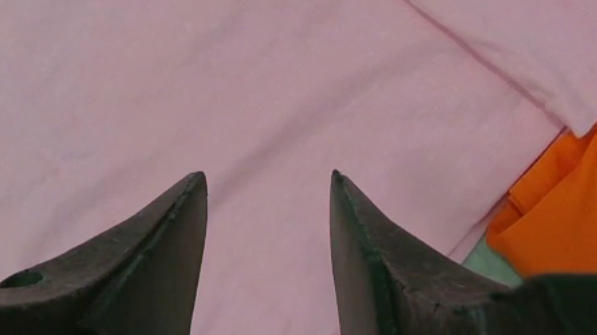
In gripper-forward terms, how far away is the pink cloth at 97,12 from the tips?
15.6 cm.
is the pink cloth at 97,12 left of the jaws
Yes.
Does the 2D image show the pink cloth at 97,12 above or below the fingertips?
Above.
